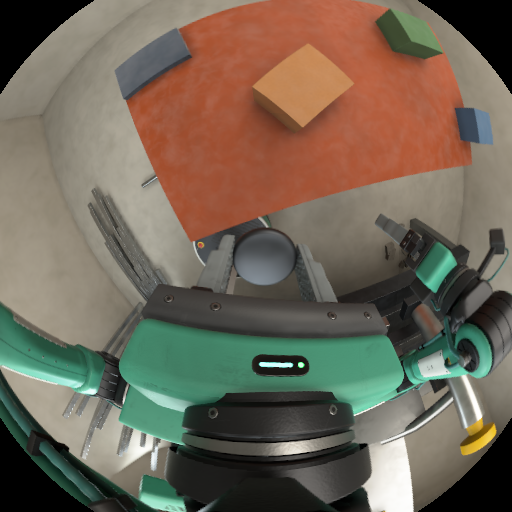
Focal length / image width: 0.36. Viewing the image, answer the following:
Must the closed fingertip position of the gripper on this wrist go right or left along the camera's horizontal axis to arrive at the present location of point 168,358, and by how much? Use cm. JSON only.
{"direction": "left", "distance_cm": 3.6}

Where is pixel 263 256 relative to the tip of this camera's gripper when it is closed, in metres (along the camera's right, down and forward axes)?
(-0.002, 0.007, -0.016)

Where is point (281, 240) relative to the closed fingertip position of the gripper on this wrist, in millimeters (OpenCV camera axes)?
(12, -6, -24)

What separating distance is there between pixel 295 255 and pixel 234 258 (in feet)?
0.166

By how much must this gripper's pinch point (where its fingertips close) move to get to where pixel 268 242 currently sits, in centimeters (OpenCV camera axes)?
(0.2, -0.4, -2.3)

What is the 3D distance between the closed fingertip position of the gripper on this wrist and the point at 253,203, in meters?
0.326

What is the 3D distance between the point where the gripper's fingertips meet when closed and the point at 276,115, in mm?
351

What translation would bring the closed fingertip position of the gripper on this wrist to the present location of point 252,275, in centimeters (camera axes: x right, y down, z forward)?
(-1.1, 2.4, -0.6)

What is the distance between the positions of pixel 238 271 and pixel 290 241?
51 mm

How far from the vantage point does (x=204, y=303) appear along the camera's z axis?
0.071 metres

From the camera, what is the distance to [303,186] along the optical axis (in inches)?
17.07

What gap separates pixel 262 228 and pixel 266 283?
2.03 inches

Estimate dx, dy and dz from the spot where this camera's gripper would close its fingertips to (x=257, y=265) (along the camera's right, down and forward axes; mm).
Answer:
(-7, 14, -11)

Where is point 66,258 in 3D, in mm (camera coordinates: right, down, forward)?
(-2118, 28, 1246)

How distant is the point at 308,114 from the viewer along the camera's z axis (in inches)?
10.37

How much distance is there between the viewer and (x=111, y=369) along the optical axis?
0.278m

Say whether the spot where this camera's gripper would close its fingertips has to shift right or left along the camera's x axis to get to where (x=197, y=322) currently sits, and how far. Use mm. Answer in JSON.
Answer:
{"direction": "left", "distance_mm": 30}

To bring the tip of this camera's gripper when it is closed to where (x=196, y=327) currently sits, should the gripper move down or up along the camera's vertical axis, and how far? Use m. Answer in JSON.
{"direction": "down", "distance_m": 0.033}

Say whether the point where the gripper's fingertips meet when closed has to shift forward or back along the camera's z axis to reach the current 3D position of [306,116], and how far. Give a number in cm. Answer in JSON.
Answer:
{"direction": "forward", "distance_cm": 10.1}

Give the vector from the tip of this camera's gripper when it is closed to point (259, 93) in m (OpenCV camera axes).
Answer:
(-0.001, -0.305, 0.088)
